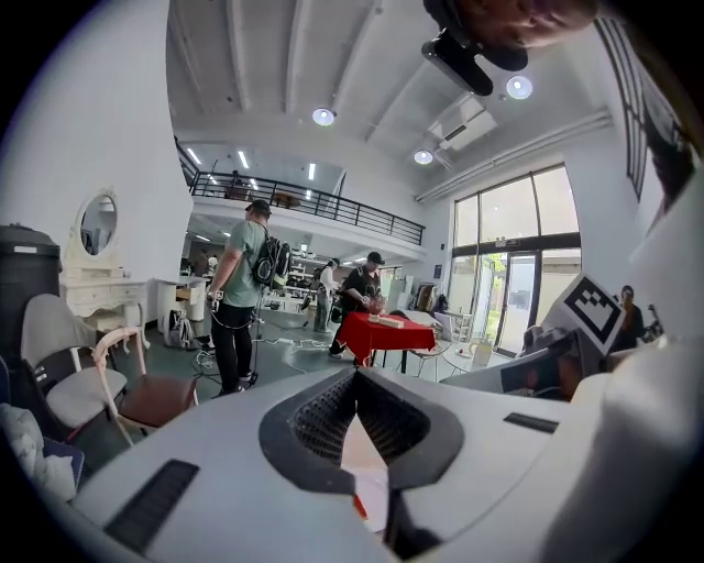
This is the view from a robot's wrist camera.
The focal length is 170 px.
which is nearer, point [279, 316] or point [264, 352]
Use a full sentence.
Measured from the camera, the closer of point [279, 316] and point [264, 352] is point [264, 352].
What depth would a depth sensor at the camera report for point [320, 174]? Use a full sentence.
In this image, the depth of point [320, 174] is roughly 550 centimeters.
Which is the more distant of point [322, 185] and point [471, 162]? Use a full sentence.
Comparing how far point [322, 185] and point [471, 162] are from the camera, the farther is point [322, 185].
